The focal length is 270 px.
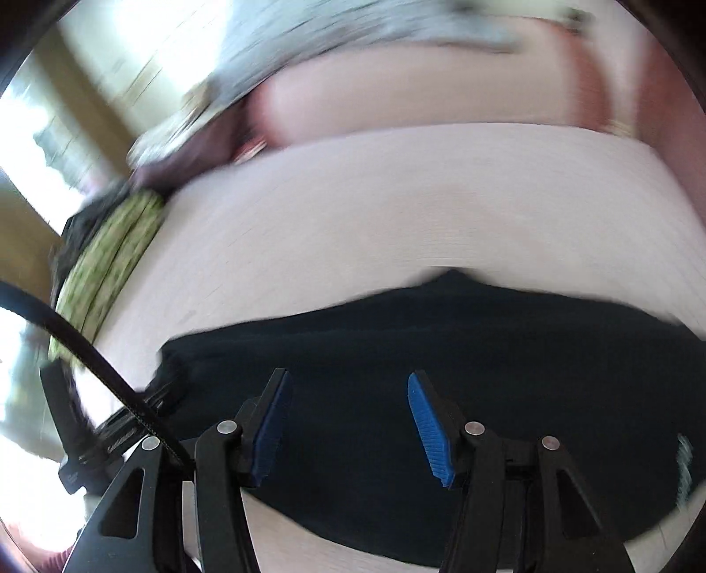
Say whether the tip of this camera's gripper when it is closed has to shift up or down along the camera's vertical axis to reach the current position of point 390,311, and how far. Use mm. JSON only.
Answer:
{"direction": "up", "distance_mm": 30}

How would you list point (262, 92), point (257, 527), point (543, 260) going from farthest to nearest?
point (262, 92) > point (543, 260) > point (257, 527)

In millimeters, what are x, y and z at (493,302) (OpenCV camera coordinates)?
(108, -1, 183)

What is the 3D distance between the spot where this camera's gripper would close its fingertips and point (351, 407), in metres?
0.066

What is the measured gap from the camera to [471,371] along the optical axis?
0.543ft

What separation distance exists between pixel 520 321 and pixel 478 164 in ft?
0.737

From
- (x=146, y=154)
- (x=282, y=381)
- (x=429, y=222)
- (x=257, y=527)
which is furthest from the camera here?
(x=146, y=154)

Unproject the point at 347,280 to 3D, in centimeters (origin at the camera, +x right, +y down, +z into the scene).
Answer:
(-0.1, -2.1, 25.7)

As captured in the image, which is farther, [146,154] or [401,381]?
[146,154]

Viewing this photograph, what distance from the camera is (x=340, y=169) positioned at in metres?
0.386

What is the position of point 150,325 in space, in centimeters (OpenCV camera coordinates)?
(-32.8, 3.6, 36.2)

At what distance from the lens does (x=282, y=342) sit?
232mm

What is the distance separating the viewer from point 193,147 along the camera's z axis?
53.5 cm

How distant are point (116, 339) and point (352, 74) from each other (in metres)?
0.694

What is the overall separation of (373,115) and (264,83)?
293mm

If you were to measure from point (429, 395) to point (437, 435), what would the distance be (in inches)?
0.77

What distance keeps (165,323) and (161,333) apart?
17 millimetres

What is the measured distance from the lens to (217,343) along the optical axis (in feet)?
0.845

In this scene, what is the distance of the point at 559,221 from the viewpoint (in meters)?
0.196

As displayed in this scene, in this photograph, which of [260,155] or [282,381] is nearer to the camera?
[282,381]

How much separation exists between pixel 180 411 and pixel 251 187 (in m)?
0.430

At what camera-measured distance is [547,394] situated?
13.4 cm

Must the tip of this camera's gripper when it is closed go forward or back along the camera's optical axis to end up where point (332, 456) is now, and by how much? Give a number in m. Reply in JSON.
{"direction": "forward", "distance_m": 0.039}

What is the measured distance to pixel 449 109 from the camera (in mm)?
362

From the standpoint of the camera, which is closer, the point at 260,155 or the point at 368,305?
the point at 368,305

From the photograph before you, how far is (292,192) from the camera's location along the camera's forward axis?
1.305ft

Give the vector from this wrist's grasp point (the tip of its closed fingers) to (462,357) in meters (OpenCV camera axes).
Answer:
(0.077, 0.000, 0.044)
